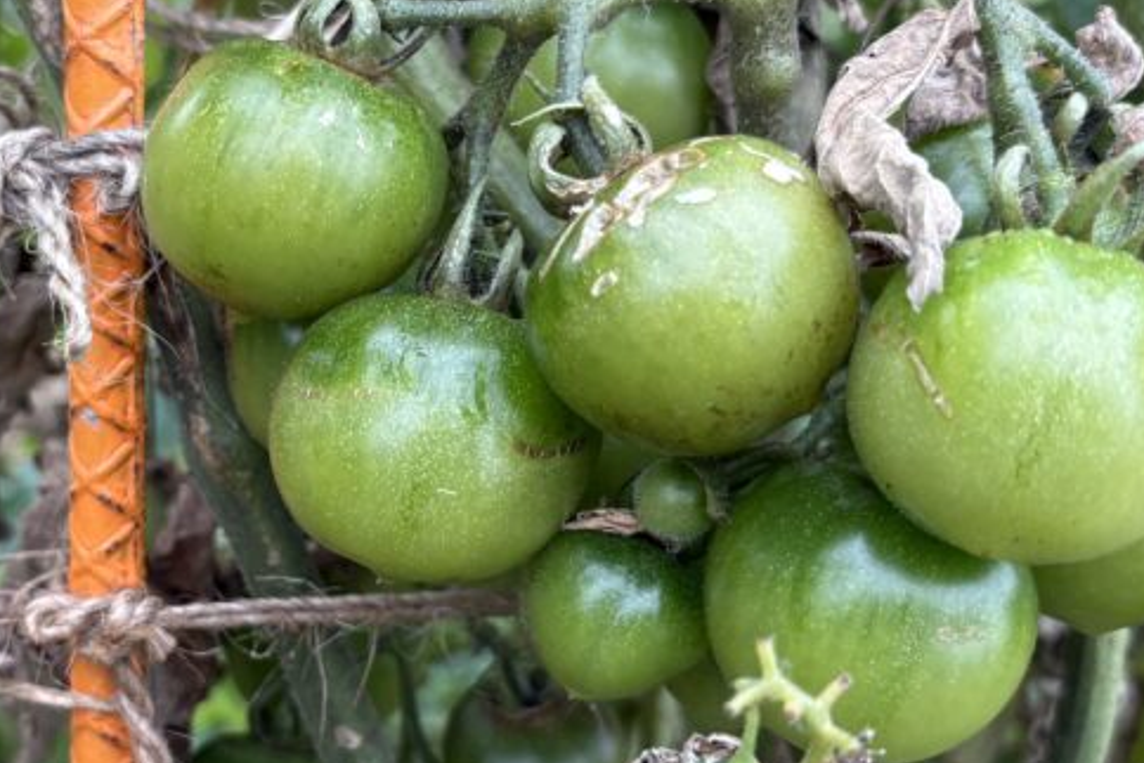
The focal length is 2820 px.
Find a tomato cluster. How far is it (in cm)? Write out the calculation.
Pixel: (667, 372)
Opposite edges: (183, 81), (1121, 624)
Apparent size = √((1121 - 183)² + (624 - 81)²) = 1084 px
Real size ≈ 16.8 cm
Depth = focal length · real size / apparent size = 2820 · 16.8 / 1084 = 43.7 cm
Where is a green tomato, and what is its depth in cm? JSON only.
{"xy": [1031, 400], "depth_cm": 38.9}
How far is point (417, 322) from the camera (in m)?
0.441
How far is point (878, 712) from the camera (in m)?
0.427
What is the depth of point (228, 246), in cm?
44.2
